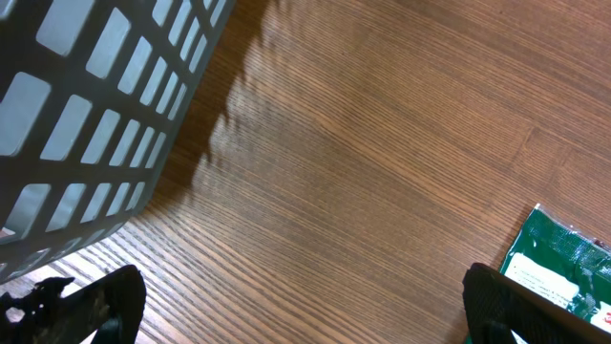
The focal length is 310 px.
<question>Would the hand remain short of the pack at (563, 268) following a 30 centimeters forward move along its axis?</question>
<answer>no</answer>
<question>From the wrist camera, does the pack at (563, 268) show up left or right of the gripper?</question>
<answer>right</answer>
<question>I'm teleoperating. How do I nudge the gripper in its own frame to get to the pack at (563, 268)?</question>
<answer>right: 21.6 centimeters, then down: 11.3 centimeters, then forward: 12.6 centimeters</answer>
